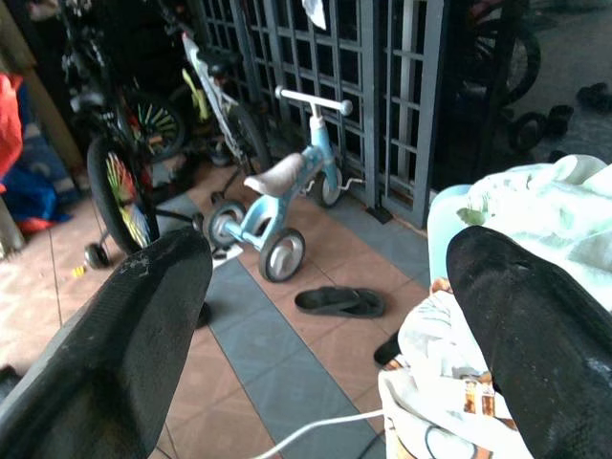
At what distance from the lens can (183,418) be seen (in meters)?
0.934

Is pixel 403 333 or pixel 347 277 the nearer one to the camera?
pixel 403 333

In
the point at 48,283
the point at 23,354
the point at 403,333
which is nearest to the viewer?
the point at 403,333

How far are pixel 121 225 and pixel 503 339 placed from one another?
47.96 inches

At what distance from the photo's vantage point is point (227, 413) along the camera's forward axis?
92.9 centimetres

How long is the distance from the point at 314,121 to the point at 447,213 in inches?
36.63

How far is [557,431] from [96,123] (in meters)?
1.482

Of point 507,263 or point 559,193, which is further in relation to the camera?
point 559,193

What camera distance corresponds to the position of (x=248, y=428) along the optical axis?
0.897 meters

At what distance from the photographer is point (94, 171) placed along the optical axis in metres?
1.126

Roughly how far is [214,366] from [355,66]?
97.8cm

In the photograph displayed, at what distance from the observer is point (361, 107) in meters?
1.272

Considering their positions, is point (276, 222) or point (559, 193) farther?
point (276, 222)

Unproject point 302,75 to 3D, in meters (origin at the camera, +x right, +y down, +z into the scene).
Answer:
(-0.028, -0.570, 1.418)

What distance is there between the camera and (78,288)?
1.312 m

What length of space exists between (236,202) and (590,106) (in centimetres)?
100.3

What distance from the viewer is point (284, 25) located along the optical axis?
4.613 ft

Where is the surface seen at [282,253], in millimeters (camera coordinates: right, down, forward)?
(-81, 69, 1148)

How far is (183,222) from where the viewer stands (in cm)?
142.0

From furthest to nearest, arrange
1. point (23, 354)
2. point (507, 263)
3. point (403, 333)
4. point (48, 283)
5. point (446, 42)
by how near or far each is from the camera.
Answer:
point (48, 283) → point (23, 354) → point (446, 42) → point (403, 333) → point (507, 263)

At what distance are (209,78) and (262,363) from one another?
1.081 metres

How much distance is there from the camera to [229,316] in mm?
1139

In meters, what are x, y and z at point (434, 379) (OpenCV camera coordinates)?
(0.085, 0.102, 0.265)
